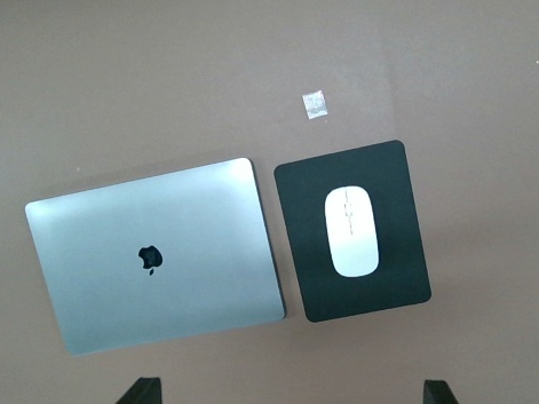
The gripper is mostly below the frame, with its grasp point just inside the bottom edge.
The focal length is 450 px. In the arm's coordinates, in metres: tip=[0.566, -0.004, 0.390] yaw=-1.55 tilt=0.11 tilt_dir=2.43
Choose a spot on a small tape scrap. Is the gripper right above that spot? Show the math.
Small tape scrap: at (315, 104)
Where the gripper would land: (337, 218)
Offset right in the image ≈ -0.025 m
Offset up in the image ≈ 0.140 m
Image right, in the arm's axes = (cos(yaw), sin(yaw)) = (cos(-1.55), sin(-1.55)) = (0.021, -1.000)
Image up, in the arm's axes = (-sin(yaw), cos(yaw)) = (1.000, 0.021)
Move = offset right × image right + offset up × image up = -0.025 × (0.021, -1.000) + 0.140 × (1.000, 0.021) = (0.139, 0.028) m
New position = tip + move = (0.566, -0.004) + (0.139, 0.028) = (0.705, 0.024) m
Length of the move = √(0.139² + 0.028²) = 0.142 m
Lined up (within 0.02 m)? 0.142 ≥ 0.02, so no
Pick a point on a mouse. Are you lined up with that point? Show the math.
Mouse: at (353, 230)
Where the gripper would land: (337, 218)
Offset right in the image ≈ 0.020 m
Offset up in the image ≈ -0.014 m
Image right, in the arm's axes = (cos(yaw), sin(yaw)) = (cos(-1.55), sin(-1.55)) = (0.021, -1.000)
Image up, in the arm's axes = (-sin(yaw), cos(yaw)) = (1.000, 0.021)
Move = offset right × image right + offset up × image up = 0.020 × (0.021, -1.000) + (-0.014) × (1.000, 0.021) = (-0.014, -0.020) m
New position = tip + move = (0.566, -0.004) + (-0.014, -0.020) = (0.552, -0.024) m
Length of the move = √((-0.014)² + (-0.020)²) = 0.024 m
Lined up (within 0.02 m)? 0.024 ≥ 0.02, so no
